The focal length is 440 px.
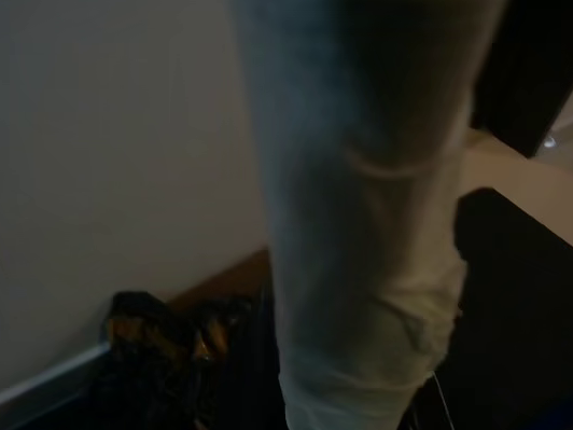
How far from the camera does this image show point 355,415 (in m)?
0.060

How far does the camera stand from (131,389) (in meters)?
0.520

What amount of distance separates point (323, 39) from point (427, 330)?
0.039 metres

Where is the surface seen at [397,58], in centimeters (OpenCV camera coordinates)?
(1.1, -1.6, 4.5)

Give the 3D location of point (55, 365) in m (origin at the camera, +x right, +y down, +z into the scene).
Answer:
(-0.337, 0.220, 0.624)

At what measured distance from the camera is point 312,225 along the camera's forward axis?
0.179ft

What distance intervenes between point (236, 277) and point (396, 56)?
0.693 meters

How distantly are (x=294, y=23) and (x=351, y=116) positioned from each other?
0.011 metres

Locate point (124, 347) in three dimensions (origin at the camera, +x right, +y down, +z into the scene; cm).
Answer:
(-20.5, 16.6, 54.2)

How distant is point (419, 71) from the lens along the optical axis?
46 mm

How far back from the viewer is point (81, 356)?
63.9cm

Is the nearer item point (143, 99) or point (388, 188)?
point (388, 188)

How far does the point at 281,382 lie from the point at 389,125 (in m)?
0.039

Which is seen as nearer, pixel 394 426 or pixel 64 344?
pixel 394 426

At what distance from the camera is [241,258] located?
710 mm

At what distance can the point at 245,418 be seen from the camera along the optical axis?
64 mm

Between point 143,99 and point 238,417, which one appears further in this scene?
point 143,99

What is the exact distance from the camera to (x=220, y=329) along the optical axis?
0.563m

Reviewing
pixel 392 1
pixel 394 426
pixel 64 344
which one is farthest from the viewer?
pixel 64 344

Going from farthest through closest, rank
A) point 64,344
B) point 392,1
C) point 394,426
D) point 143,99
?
point 64,344
point 143,99
point 394,426
point 392,1

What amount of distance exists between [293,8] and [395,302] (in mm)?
37

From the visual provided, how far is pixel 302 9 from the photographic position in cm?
4.6

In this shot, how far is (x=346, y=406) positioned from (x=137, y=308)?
0.574m
